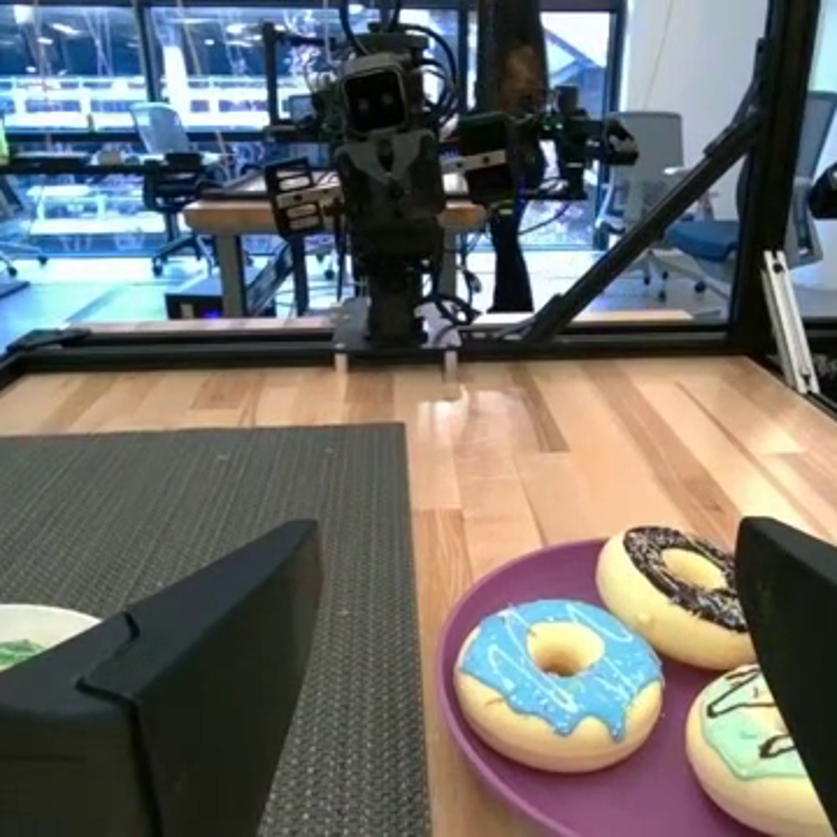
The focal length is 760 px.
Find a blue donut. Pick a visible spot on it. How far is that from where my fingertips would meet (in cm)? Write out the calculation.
Where the fingertips would meet: pixel (535, 559), depth: about 11.0 cm
Blue donut: pixel (596, 694), depth: about 28.1 cm
Forward = object depth - fingertip depth = 28.1 - 11.0 = 17.1 cm
Right of the fingertips: about 3.9 cm
Down from the fingertips: about 8.1 cm
Straight-line distance = sqrt(forward^2 + right^2 + down^2) = sqrt(17.1^2 + 3.9^2 + 8.1^2) = 19.3 cm
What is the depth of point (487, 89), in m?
0.639
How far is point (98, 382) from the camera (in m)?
0.693
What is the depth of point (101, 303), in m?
3.825
